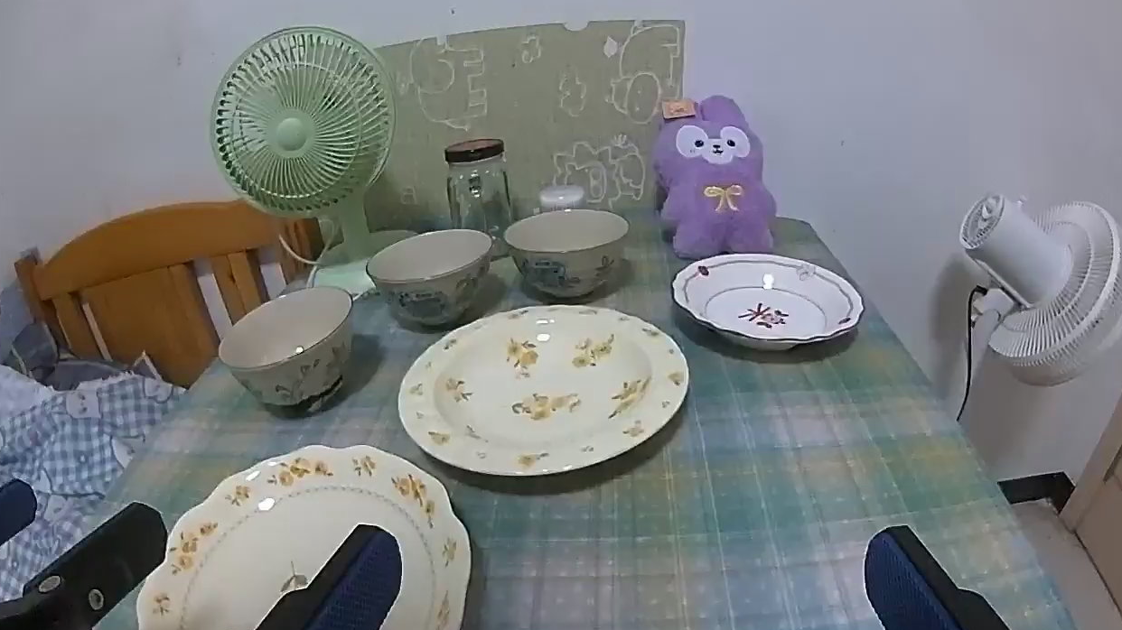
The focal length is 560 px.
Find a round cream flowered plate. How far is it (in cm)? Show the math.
Position in the image: (534, 390)
Opposite edges: (400, 390), (687, 390)
Size in pixels = 687 - 400 = 287 px
True size ≈ 20.5 cm
Distance = focal length * true size / size in pixels = 560 * 20.5 / 287 = 40.0 cm
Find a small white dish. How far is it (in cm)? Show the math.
Position in the image: (760, 301)
Opposite edges: (674, 297), (862, 307)
Size in pixels = sqrt((862 - 674)^2 + (307 - 297)^2) = 188 px
True size ≈ 17.3 cm
Distance = focal length * true size / size in pixels = 560 * 17.3 / 188 = 51.5 cm
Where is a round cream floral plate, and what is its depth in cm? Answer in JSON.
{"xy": [267, 528], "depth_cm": 29.1}
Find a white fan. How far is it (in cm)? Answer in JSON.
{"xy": [1066, 268], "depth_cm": 58.9}
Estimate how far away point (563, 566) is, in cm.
29.7
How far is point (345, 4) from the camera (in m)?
0.570
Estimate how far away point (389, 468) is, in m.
0.314
